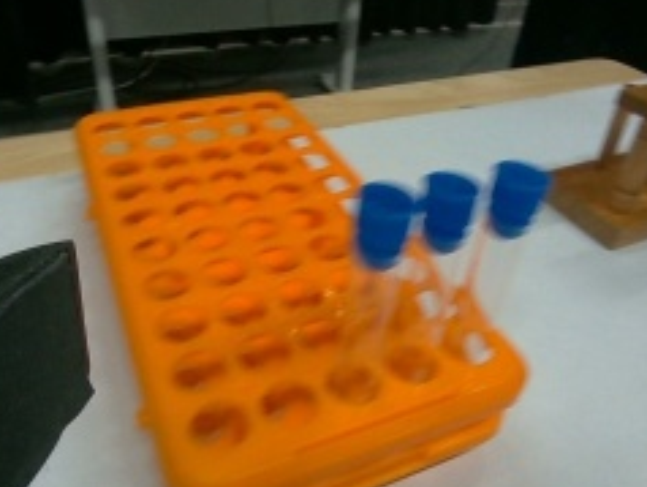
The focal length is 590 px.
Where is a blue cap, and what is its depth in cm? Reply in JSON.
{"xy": [384, 199], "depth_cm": 15.0}
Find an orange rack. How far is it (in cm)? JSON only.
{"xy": [286, 423], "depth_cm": 18.2}
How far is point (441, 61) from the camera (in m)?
2.318
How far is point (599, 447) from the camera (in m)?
0.235
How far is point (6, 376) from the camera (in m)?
0.070
